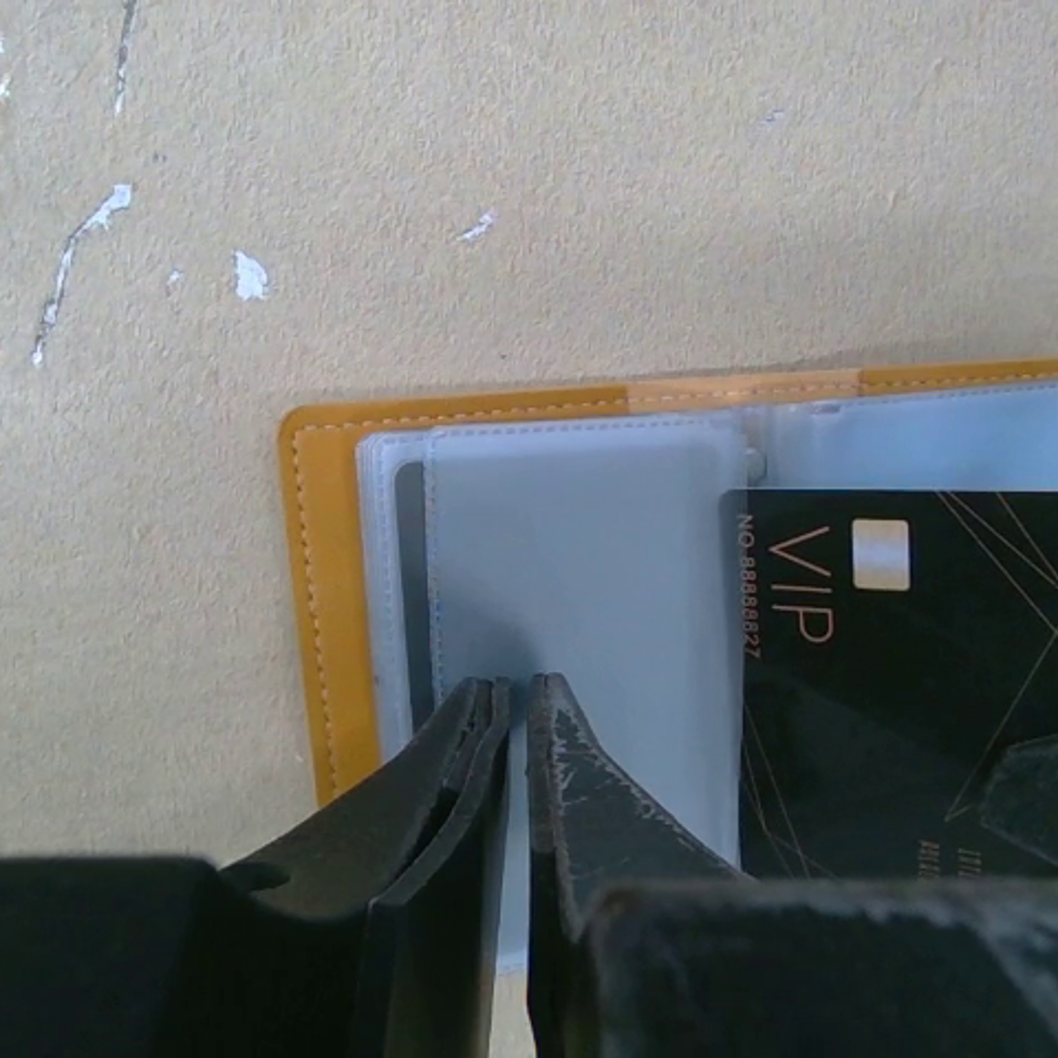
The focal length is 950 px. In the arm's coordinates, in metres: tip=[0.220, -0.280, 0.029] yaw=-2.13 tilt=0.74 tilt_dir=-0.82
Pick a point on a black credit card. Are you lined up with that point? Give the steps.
Black credit card: at (911, 589)
Where the gripper would land if lowered straight down: (495, 668)
Gap right in the picture ≈ 0.056 m
Gap up in the picture ≈ 0.018 m
Picture right, in the arm's axes = (cos(yaw), sin(yaw)) = (cos(-2.13), sin(-2.13)) = (-0.531, -0.848)
Picture up, in the arm's axes = (-sin(yaw), cos(yaw)) = (0.848, -0.531)
Move = gap right * picture right + gap up * picture up = 0.056 * (-0.531, -0.848) + 0.018 * (0.848, -0.531) = (-0.014, -0.057) m
Target = tip + move = (0.220, -0.280) + (-0.014, -0.057) = (0.206, -0.337) m
Distance to move = sqrt((-0.014)^2 + (-0.057)^2) = 0.059 m
Lined up (within 0.02 m)? 0.059 >= 0.02, so no
